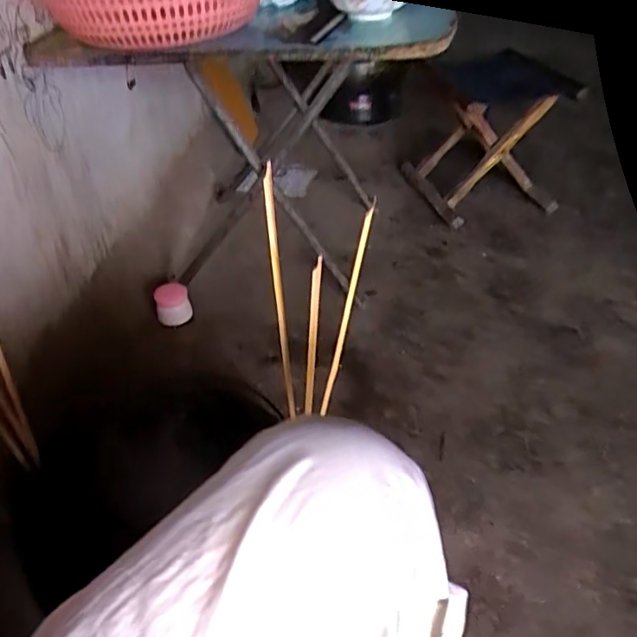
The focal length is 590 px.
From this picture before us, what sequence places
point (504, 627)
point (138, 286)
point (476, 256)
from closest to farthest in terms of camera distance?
1. point (504, 627)
2. point (138, 286)
3. point (476, 256)

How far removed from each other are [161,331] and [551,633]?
75.9cm

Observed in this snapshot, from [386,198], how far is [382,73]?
0.506 metres

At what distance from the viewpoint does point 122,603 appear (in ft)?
0.916

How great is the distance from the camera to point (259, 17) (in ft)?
3.037

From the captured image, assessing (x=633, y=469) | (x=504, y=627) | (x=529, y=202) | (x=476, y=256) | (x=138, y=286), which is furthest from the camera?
(x=529, y=202)

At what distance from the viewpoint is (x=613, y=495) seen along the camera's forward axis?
2.543 feet

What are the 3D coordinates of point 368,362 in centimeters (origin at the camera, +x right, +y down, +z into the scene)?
(8.5, 7.4, 99.8)

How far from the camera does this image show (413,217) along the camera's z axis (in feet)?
4.415

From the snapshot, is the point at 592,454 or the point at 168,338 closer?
the point at 592,454

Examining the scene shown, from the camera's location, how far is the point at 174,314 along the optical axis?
1.060 m

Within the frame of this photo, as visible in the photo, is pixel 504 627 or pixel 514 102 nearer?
pixel 504 627

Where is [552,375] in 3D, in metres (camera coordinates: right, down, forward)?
(0.377, 0.091, 0.944)

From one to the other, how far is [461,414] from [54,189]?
744 millimetres

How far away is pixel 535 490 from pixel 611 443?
0.484 feet

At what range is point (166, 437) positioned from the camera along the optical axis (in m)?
0.755

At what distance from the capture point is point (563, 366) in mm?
963

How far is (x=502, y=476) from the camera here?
0.805 metres

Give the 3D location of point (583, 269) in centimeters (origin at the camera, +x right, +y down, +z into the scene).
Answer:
(53.4, -9.8, 118.0)

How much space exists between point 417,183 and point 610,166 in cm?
48.3

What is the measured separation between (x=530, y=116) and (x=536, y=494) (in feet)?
2.770

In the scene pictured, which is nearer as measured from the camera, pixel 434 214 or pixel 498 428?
pixel 498 428

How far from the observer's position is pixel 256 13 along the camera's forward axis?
90.5 cm
